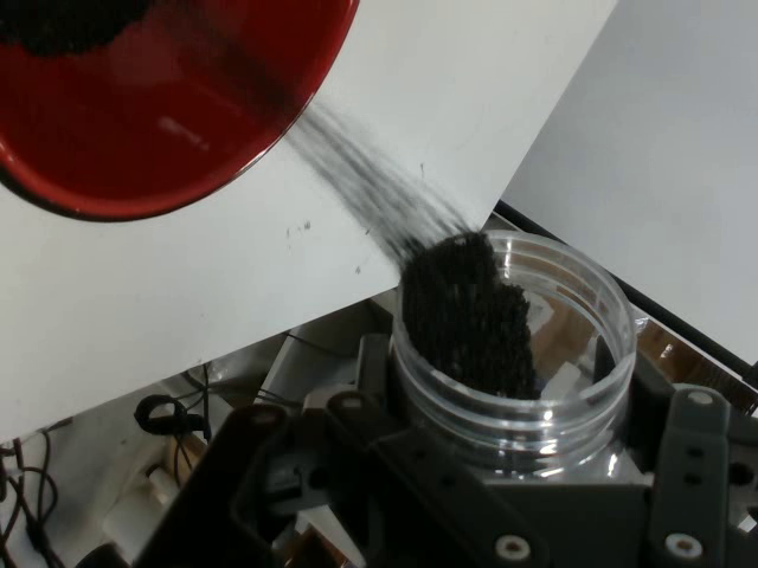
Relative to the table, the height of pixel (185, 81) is 1.1 in.
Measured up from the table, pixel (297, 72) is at 2.2 in.
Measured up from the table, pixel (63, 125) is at 1.2 in.
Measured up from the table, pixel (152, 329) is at 0.0 in.
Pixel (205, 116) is 1.6 in above the table.
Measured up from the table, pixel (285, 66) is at 2.0 in.
